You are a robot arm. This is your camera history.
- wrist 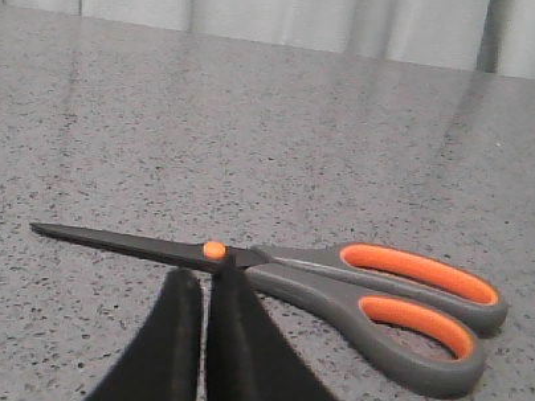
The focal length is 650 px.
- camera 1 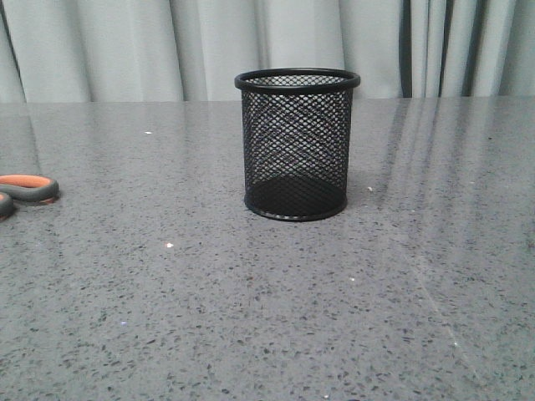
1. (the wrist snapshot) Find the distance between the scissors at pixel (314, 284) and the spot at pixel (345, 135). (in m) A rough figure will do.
0.19 metres
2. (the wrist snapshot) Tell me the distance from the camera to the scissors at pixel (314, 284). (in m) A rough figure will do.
0.27 metres
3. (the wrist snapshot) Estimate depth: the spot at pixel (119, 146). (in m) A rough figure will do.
0.37 metres
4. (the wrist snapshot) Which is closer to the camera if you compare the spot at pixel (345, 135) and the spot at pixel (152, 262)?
The spot at pixel (152, 262)
